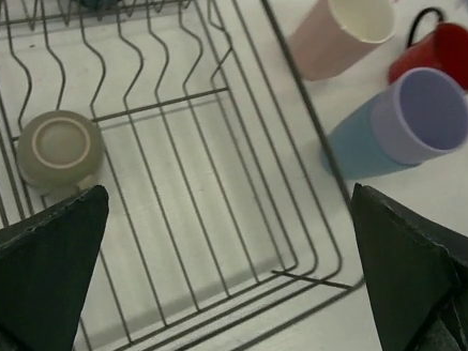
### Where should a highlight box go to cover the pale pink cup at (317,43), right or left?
right

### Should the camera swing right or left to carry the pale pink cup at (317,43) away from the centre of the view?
left

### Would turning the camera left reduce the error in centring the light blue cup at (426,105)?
no

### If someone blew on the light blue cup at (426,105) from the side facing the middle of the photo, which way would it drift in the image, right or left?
right

